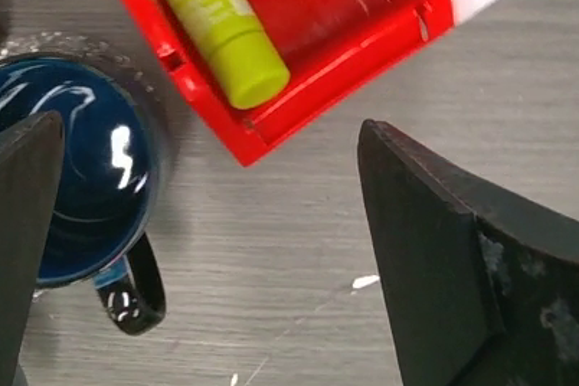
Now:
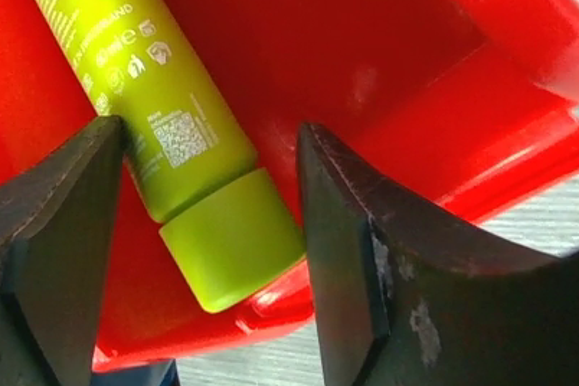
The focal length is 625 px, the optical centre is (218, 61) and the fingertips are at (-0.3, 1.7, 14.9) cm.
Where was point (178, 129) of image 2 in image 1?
[240, 3]
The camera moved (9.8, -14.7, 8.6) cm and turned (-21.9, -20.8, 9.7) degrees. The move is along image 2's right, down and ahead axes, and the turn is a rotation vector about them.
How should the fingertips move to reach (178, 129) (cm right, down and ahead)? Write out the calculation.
In image 1: (240, 3)
Lens distortion: small
Corrected for the turn = (240, 3) rotated by (21.9, 20.8, -9.7) degrees = (465, -306)
Parallax in y = -306 - 129 = -435 px
Pixels from centre = -306 - 61 = -367 px
Depth = (focal length * move down - pixels from centre * move ahead) / parallax = (625 * (-14.7) - (-367) * 8.6) / (-435) = (-9187.5 - (-3156.2)) / (-435) = -6031.3 / (-435) = 13.9 cm
Right of the camera = (x - centre x) * depth / focal length = (178 - 218) * 13.9 / 625 = -0.9 cm
Down from the camera = (y - centre y) * depth / focal length = (129 - 61) * 13.9 / 625 = 1.5 cm
Offset = (right, down, depth) - fingertips = (-0.9, 1.5, 13.9) - (-0.3, 1.7, 14.9) = (-0.6, -0.2, -1.0) cm
Is that point where the fingertips would close? yes
